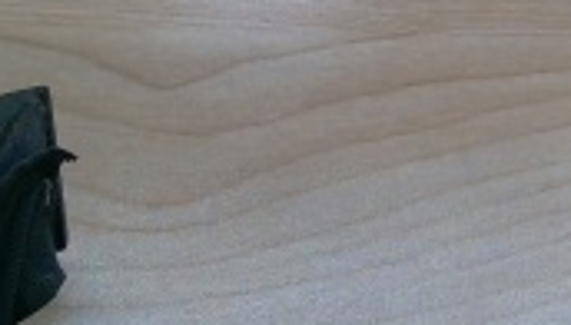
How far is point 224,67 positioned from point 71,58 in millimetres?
29

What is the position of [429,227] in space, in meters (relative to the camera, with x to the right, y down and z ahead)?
(0.027, 0.012, 0.134)

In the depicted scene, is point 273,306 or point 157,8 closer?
point 273,306

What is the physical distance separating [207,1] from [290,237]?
56 millimetres

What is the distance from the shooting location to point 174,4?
14.9 centimetres

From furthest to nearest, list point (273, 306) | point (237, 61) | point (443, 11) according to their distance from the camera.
1. point (443, 11)
2. point (237, 61)
3. point (273, 306)

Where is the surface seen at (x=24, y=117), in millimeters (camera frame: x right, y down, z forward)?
(-30, -5, 85)

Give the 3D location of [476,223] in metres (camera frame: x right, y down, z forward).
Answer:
(0.036, 0.012, 0.137)

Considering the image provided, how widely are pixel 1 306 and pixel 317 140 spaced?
7.2 cm

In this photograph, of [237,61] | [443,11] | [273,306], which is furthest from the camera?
[443,11]

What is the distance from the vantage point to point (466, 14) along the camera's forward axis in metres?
0.17

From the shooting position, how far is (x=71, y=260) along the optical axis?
0.12 meters

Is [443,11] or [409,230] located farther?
[443,11]

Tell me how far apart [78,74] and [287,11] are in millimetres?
47

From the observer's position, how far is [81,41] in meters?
0.14

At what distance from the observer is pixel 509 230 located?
0.14 meters

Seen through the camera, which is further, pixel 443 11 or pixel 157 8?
pixel 443 11

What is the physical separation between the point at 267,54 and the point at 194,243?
0.149 ft

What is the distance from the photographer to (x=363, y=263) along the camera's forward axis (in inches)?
4.99

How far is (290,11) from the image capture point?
0.16 m

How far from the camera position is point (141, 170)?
0.415ft

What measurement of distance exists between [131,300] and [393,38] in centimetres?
8.2

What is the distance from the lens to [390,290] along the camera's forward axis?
0.12 m
